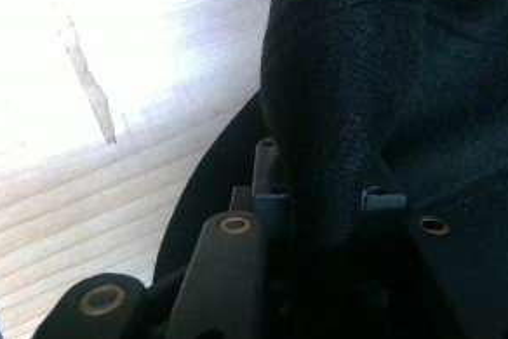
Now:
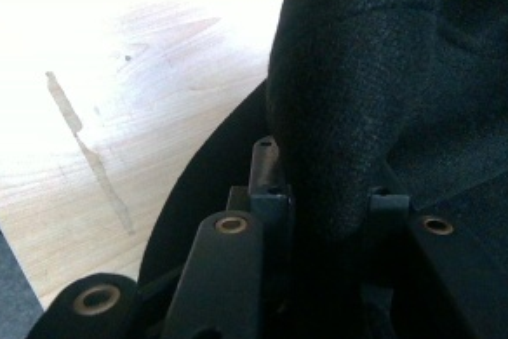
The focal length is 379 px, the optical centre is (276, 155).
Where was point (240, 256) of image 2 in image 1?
on the gripper
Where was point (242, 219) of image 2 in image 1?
on the gripper
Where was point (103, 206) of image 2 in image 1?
[71, 93]
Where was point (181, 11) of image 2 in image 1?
out of view
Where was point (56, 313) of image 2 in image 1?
on the gripper
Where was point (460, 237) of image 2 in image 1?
on the gripper
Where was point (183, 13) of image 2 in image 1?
out of view
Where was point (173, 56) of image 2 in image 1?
out of view
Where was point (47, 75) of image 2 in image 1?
out of view
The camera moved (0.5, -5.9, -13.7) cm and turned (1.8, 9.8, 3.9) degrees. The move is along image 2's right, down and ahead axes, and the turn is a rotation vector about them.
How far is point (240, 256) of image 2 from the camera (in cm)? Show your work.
Match in image 1: it moves with the camera, so can't triangulate
Depth by eye ≈ 6.7 cm
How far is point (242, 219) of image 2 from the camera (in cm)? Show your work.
Match in image 1: it moves with the camera, so can't triangulate
Depth by eye ≈ 7.9 cm
